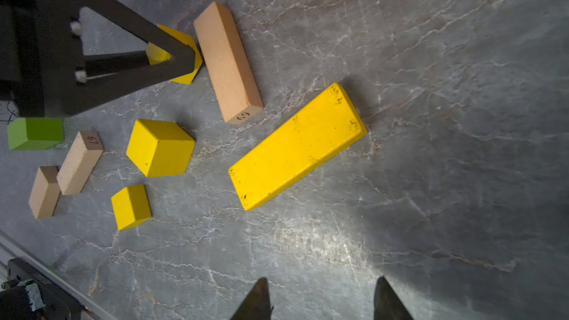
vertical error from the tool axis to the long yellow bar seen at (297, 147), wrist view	0.03 meters up
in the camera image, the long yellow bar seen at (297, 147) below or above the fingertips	above
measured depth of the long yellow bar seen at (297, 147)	0.14 meters
